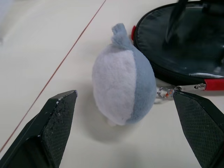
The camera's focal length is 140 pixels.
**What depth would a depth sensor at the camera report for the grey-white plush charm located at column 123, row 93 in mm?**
~116 mm

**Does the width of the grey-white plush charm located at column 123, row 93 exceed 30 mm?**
yes

